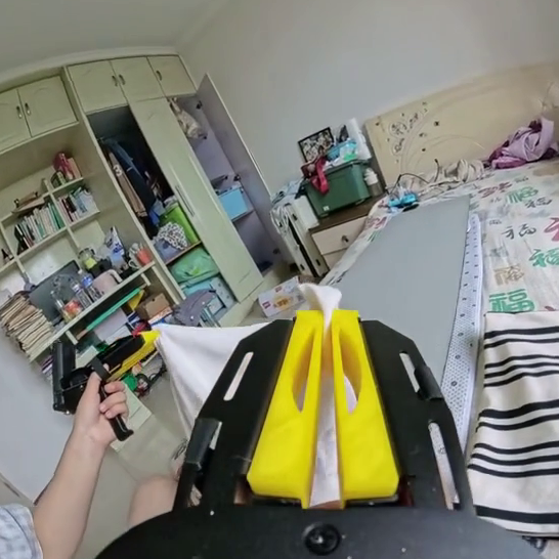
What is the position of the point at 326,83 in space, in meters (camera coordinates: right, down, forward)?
(0.378, -1.895, 2.428)

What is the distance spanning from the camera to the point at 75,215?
8.547ft

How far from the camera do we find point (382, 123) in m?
2.309

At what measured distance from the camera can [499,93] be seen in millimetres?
1597

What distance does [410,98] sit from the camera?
208.8 cm

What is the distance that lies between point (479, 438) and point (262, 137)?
3.322 metres

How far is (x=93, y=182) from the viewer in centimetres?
260.9

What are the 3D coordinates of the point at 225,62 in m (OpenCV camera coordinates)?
(-0.685, -2.459, 2.804)

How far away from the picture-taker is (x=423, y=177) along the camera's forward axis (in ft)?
6.496

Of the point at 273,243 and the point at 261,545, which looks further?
the point at 273,243

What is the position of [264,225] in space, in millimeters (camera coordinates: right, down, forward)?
(-198, -693, 3712)

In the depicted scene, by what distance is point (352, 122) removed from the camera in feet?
8.010

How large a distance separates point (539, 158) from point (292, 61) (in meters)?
2.363

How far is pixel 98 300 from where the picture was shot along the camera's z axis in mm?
2191

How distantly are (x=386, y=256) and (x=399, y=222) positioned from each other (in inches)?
20.91

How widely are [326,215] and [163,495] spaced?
2.577m

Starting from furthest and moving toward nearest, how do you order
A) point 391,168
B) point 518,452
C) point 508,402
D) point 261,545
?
1. point 391,168
2. point 508,402
3. point 518,452
4. point 261,545

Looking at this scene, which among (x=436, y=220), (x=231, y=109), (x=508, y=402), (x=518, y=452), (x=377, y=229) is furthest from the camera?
(x=231, y=109)

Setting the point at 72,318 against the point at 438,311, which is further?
the point at 72,318

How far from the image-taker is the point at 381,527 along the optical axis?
0.124ft

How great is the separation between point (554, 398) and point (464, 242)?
788 mm

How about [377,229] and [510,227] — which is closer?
[510,227]

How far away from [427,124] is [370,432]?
272.5 cm
